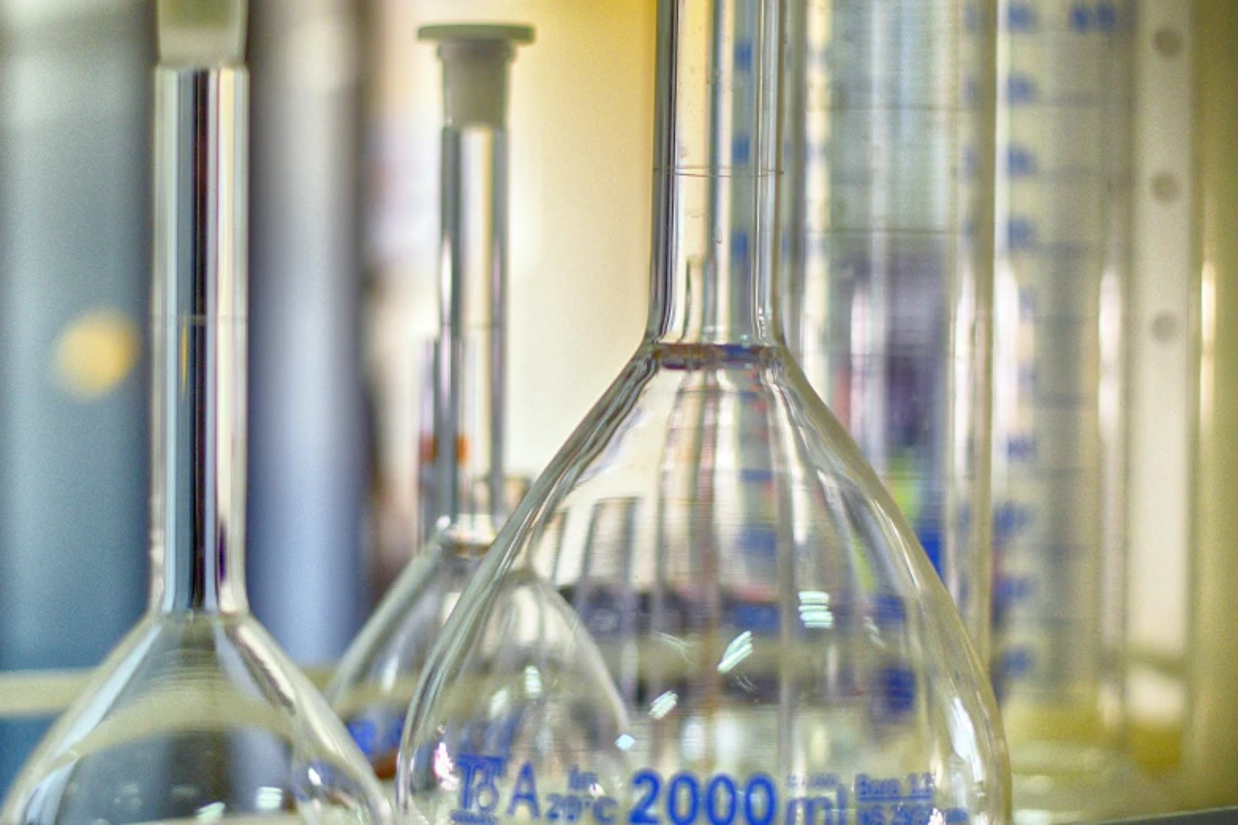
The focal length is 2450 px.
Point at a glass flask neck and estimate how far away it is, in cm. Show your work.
Location: (198, 339)
Opposite edges: (198, 609), (203, 73)
Apparent span = √((203 - 198)² + (609 - 73)²) = 536 px
True span ≈ 12.5 cm
Distance from the camera = focal length · true span / apparent span = 2450 · 12.5 / 536 = 57.1 cm
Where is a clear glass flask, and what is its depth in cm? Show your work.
Location: (454, 392)
Opposite edges: (391, 778), (505, 26)
Apparent span = √((505 - 391)² + (778 - 26)²) = 761 px
True span ≈ 22.4 cm
Distance from the camera = focal length · true span / apparent span = 2450 · 22.4 / 761 = 72.1 cm
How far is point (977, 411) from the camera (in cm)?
75.6
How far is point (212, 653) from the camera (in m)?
0.564
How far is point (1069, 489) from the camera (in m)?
0.811
